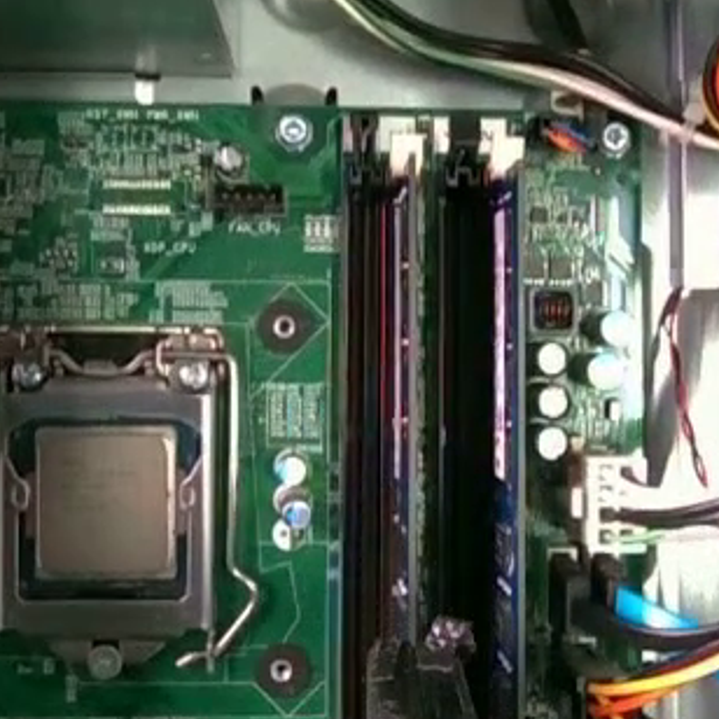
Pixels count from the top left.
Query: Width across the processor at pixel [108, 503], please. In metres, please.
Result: 0.030 m.
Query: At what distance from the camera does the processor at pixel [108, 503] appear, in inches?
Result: 7.7 in.
